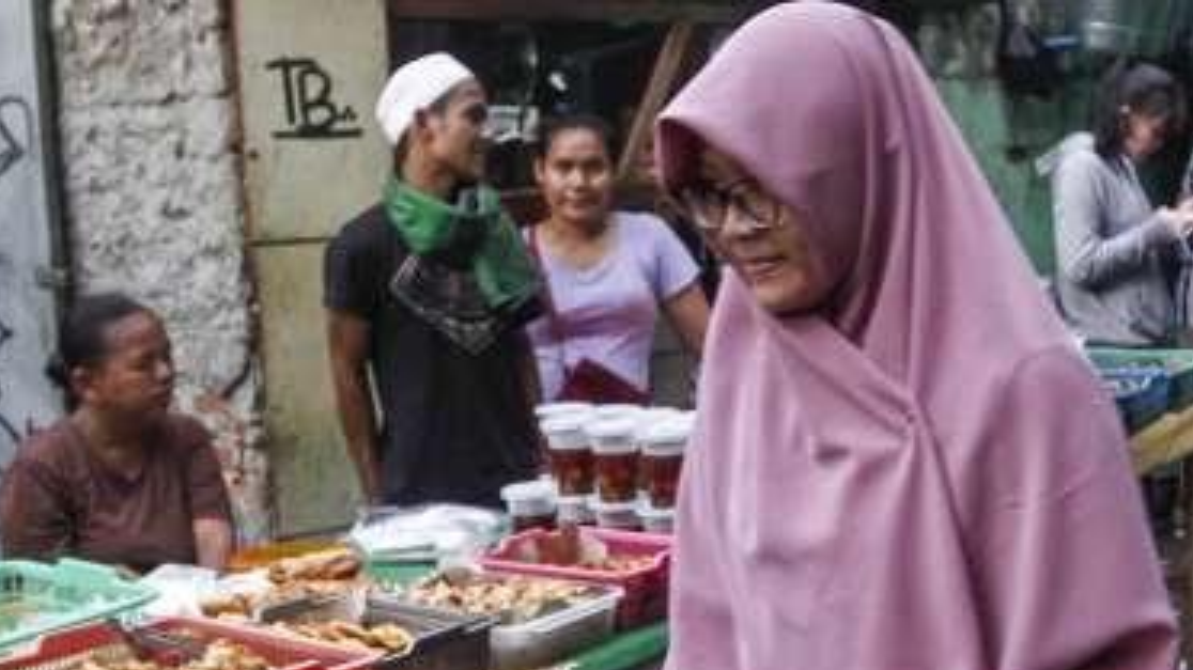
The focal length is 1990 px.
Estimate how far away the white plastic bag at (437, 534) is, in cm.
380.7
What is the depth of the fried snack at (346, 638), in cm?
297.2
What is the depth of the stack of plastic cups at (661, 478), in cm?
379.6
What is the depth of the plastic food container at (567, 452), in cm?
389.3
